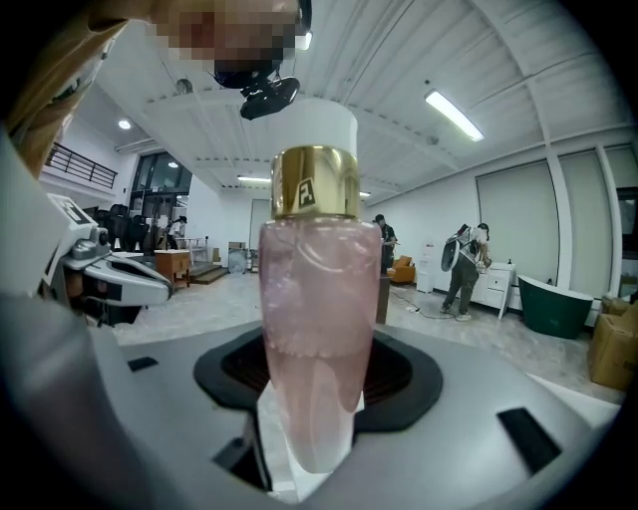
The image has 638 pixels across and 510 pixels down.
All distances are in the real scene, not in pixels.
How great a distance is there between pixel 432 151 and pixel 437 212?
151.6 cm

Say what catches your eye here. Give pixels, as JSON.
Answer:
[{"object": "pink bottle", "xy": [319, 330]}]

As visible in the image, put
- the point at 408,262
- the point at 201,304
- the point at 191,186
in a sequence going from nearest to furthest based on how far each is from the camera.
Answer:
the point at 201,304
the point at 408,262
the point at 191,186

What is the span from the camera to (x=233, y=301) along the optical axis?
2.254 meters

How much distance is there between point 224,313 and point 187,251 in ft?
5.791

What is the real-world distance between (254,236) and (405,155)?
4929mm

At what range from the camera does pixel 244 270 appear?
15.111 ft

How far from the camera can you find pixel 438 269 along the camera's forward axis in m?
2.836

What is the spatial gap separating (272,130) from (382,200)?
12.966ft

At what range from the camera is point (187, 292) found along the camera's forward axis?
2294mm

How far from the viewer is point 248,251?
4.977 m

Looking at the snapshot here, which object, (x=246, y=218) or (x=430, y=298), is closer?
(x=430, y=298)

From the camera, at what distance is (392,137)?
2.028 m

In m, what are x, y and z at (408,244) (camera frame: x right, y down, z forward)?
(2.422, -0.167, 3.765)

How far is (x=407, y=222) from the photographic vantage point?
380.1cm

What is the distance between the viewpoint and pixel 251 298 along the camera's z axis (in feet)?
8.145

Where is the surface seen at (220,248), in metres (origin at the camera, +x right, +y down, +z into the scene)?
(-3.428, -0.075, 4.717)

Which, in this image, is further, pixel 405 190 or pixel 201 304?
pixel 405 190
